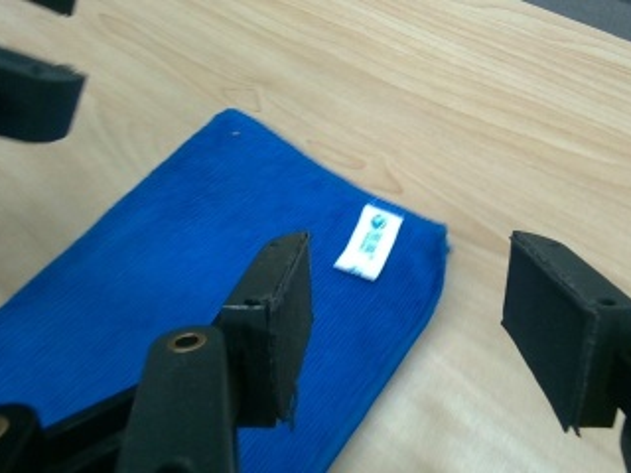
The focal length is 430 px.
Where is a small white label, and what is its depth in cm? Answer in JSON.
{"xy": [361, 261], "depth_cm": 19.4}
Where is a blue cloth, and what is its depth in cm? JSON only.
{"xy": [140, 280], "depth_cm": 19.4}
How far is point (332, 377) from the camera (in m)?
0.173
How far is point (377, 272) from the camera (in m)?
0.190
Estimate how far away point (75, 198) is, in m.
0.220
